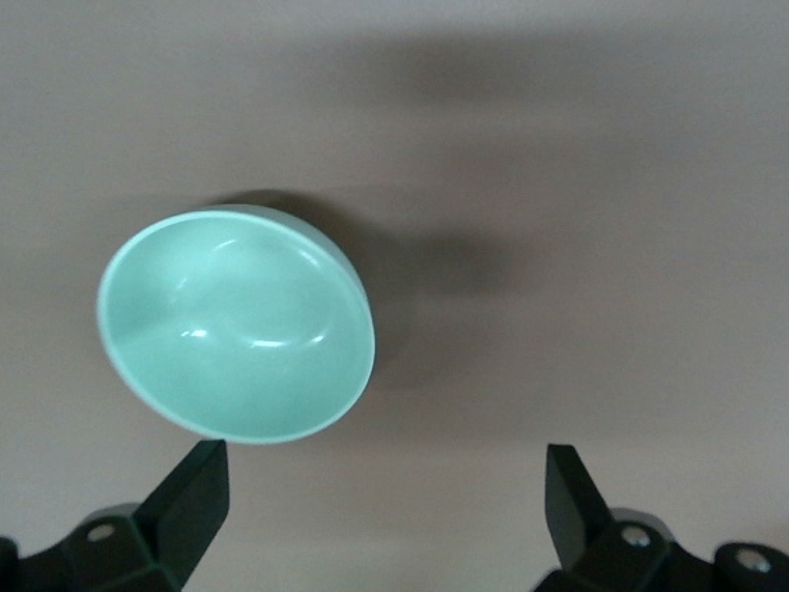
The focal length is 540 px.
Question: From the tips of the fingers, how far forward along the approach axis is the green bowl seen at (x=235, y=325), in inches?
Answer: About 6 in

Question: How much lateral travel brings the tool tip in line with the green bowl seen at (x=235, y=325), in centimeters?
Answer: 10 cm left

